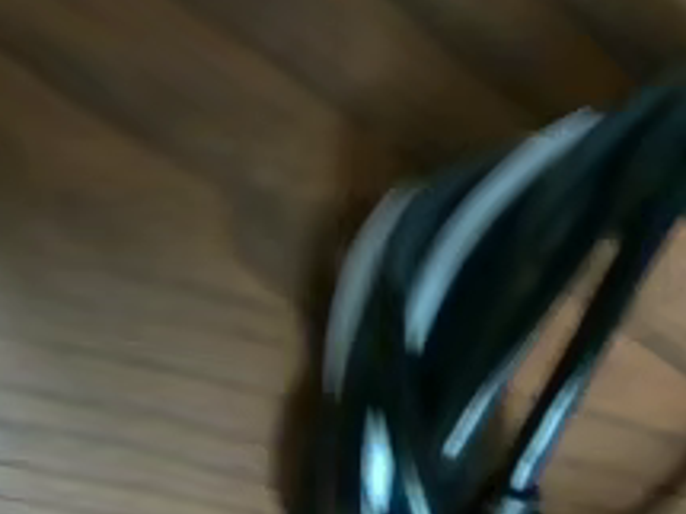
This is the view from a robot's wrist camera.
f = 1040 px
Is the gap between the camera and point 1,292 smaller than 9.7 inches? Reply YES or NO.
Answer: YES
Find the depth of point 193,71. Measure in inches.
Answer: 4.4 inches
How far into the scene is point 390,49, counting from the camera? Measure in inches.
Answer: 4.9 inches
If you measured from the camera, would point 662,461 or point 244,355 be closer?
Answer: Point 244,355
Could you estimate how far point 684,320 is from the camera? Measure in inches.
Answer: 6.3 inches
